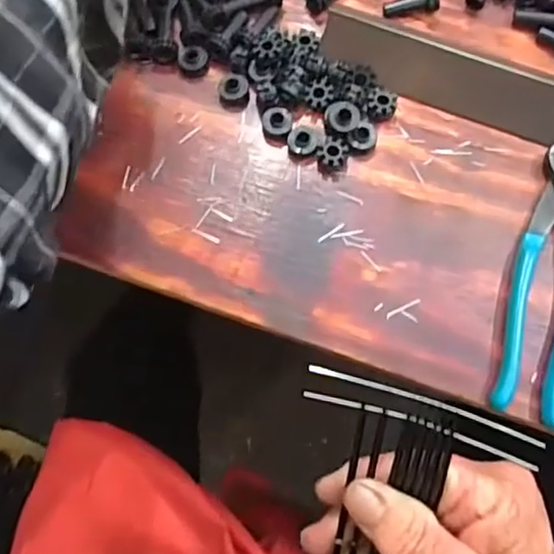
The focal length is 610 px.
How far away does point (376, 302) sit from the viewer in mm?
351

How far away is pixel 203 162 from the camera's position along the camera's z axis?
1.240ft

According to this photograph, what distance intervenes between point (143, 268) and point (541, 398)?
0.231 meters

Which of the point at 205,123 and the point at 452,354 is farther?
the point at 205,123

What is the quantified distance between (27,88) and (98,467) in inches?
14.66

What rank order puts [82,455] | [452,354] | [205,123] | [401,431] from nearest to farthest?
1. [401,431]
2. [452,354]
3. [205,123]
4. [82,455]

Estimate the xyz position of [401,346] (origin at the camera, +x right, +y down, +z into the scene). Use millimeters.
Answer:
(70, 36, 347)

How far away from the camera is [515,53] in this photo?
388mm

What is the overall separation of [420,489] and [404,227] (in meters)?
0.149

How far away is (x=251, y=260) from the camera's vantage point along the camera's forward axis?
1.186ft

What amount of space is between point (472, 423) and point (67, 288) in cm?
101.4

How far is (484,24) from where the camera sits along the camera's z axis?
0.400 meters

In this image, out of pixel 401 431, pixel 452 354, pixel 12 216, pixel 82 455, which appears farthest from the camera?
pixel 82 455

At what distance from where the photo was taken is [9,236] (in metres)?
0.244

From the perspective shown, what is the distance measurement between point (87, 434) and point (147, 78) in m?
0.311

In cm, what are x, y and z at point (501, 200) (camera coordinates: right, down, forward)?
(13.8, -4.8, 36.6)

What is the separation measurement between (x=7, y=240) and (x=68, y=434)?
0.348 m

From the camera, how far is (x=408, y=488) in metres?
0.276

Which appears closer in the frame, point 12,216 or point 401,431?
point 12,216

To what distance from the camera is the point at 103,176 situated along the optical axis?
0.374 m

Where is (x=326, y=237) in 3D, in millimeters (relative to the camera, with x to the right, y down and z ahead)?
(30, -25, 361)

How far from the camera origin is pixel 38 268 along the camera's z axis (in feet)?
0.882
